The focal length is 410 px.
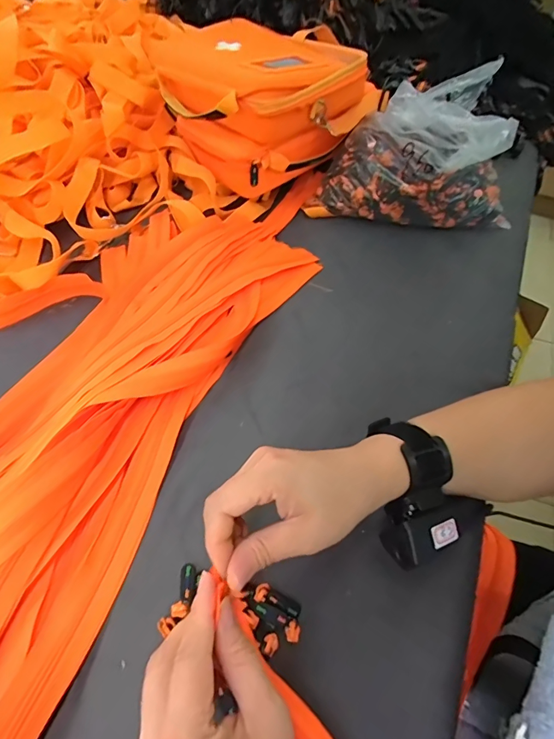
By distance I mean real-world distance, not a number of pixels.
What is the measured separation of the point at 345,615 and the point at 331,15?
760mm

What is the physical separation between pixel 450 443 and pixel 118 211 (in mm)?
532

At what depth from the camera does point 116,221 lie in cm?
57.9

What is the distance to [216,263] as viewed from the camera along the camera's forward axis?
0.500 metres

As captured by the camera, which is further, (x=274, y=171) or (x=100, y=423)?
(x=274, y=171)

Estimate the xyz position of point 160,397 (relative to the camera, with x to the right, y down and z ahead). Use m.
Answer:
(-0.112, 0.027, 0.396)

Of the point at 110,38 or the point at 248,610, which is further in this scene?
the point at 110,38

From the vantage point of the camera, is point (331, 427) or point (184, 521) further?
point (331, 427)

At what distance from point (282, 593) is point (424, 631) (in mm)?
108

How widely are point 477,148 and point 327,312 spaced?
24.0cm

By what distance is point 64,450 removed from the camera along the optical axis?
1.139ft

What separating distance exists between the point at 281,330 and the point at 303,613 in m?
0.281

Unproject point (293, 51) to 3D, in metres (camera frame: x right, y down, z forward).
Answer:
(0.022, -0.427, 0.550)

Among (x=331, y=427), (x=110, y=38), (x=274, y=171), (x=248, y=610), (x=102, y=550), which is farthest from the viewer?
(x=110, y=38)

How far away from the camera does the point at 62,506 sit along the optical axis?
0.334 meters

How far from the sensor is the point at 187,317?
45.9cm

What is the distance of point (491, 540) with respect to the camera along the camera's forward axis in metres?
0.506

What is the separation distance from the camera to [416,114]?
445mm

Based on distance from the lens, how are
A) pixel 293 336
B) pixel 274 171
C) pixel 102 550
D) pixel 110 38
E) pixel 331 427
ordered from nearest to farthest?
pixel 102 550
pixel 331 427
pixel 293 336
pixel 274 171
pixel 110 38

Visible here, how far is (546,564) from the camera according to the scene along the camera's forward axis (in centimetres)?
51.9

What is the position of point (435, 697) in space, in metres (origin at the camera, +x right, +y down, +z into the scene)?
(0.108, 0.224, 0.280)

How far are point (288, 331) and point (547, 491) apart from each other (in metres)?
0.289

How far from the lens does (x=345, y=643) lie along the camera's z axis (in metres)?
0.295
